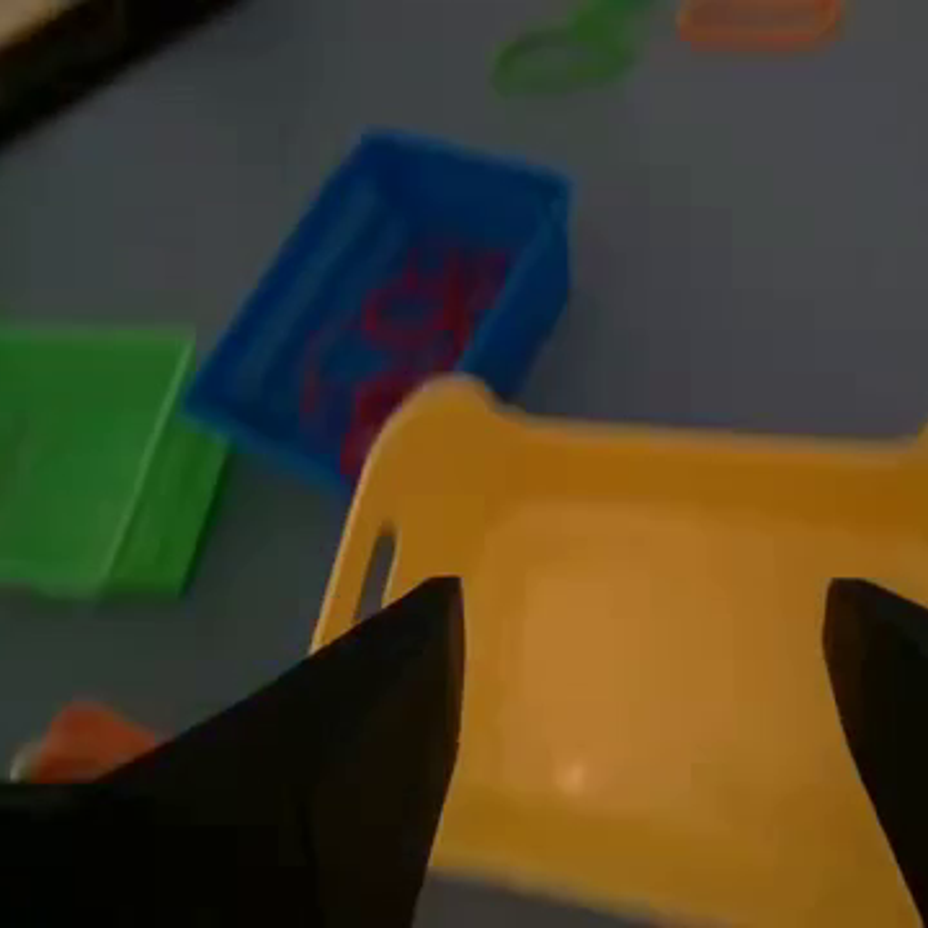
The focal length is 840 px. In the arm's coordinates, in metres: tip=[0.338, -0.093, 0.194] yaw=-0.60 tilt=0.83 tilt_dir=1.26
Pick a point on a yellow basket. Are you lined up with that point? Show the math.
Yellow basket: at (697, 645)
Spot straight below the gripper: (777, 758)
Gap right in the image ≈ -0.024 m
Gap up in the image ≈ 0.039 m
Image right, in the arm's axes = (cos(yaw), sin(yaw)) = (cos(-0.60), sin(-0.60)) = (0.825, -0.565)
Image up, in the arm's axes = (-sin(yaw), cos(yaw)) = (0.565, 0.825)
Move = gap right * image right + gap up * image up = -0.024 * (0.825, -0.565) + 0.039 * (0.565, 0.825) = (0.002, 0.046) m
Goal = tip + move = (0.338, -0.093) + (0.002, 0.046) = (0.340, -0.047) m
Length of the move = sqrt(0.002^2 + 0.046^2) = 0.046 m
Lined up (within 0.02 m)? 0.046 >= 0.02, so no
